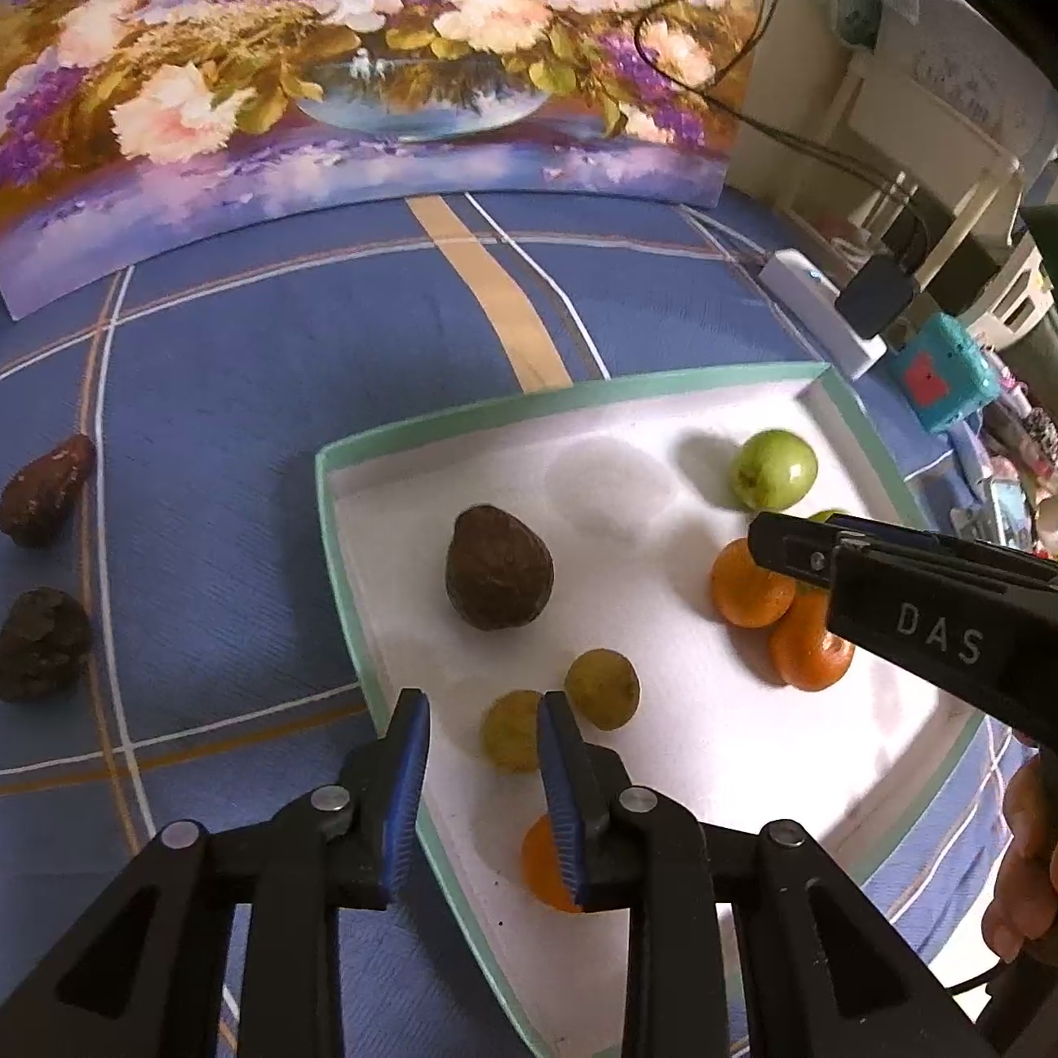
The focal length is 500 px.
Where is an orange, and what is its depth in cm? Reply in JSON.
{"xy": [752, 595], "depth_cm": 16.8}
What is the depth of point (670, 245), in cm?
29.5
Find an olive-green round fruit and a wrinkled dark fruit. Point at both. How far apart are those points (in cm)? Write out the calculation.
Olive-green round fruit: pixel (602, 688), depth ≈ 15.1 cm
Wrinkled dark fruit: pixel (498, 562), depth ≈ 15.3 cm
Gap in the image plane ≈ 5.1 cm
Depth gap = 15.3 − 15.1 = 0.2 cm
Total distance = √(gap in the image plane² + depth gap²) = √(5.1² + 0.2²) = 5.1 cm
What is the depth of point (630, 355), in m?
0.23
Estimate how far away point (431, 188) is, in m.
0.27
